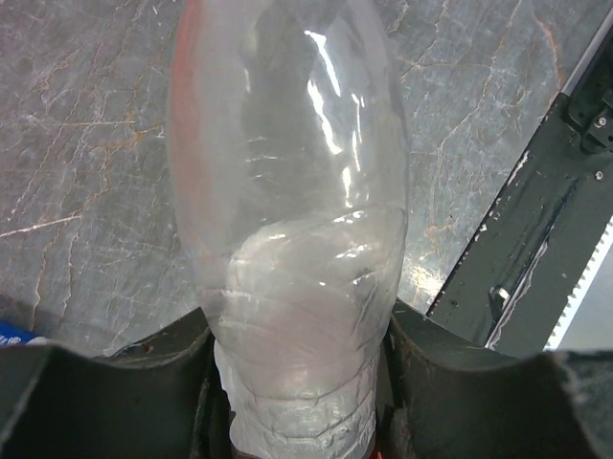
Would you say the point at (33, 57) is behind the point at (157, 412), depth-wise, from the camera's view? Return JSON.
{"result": true}
